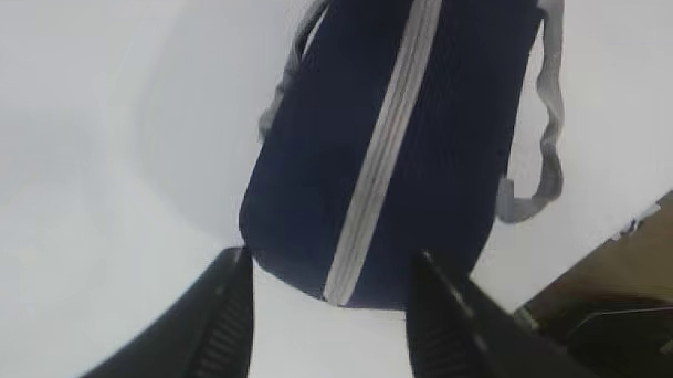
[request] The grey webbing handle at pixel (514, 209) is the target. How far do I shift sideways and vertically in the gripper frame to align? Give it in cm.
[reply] right by 11.4 cm and down by 8.4 cm
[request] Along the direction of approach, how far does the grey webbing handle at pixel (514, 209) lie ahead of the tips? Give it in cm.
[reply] 19.4 cm
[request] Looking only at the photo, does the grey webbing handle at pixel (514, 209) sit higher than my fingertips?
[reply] yes
